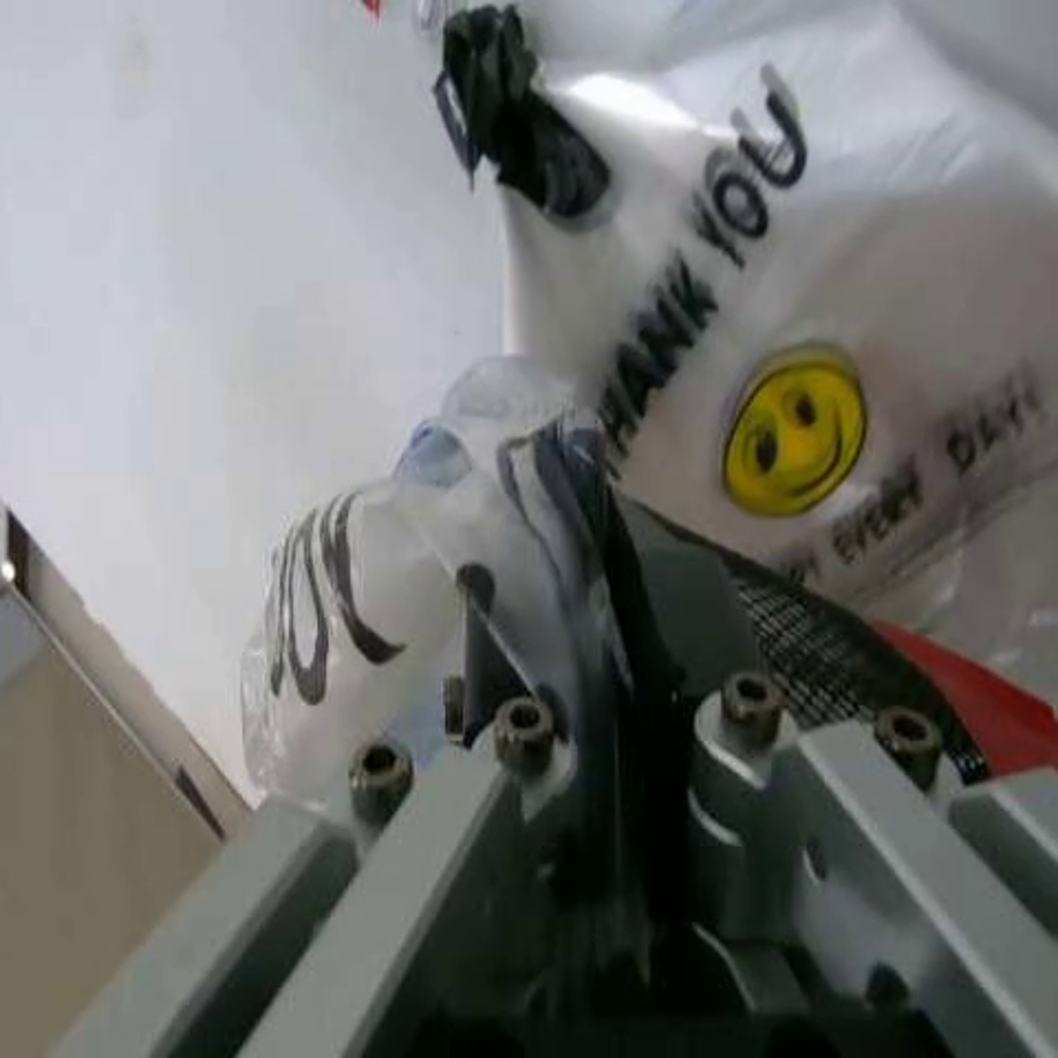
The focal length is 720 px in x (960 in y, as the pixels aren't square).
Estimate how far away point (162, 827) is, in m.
2.063
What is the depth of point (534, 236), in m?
0.436
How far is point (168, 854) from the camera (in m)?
2.036
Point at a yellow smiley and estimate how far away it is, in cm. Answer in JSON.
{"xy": [799, 430], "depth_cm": 39.6}
